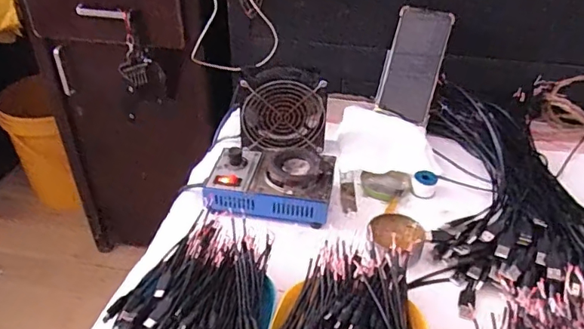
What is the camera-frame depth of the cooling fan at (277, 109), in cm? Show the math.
Edge pixels: (240, 106), (326, 106)
Physical size across the line of sight ≈ 12.1 cm
Apparent size = 326 − 240 = 86 px
Focal length ≈ 510 px
Distance from the camera = focal length × physical size / apparent size = 510 × 12.1 / 86 = 71.8 cm
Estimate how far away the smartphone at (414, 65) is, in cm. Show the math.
Edge pixels: (429, 9), (399, 115)
Physical size across the line of sight ≈ 16.6 cm
Apparent size = √((429 − 399)² + (115 − 9)²) = 110 px
Distance from the camera = focal length × physical size / apparent size = 510 × 16.6 / 110 = 77.0 cm
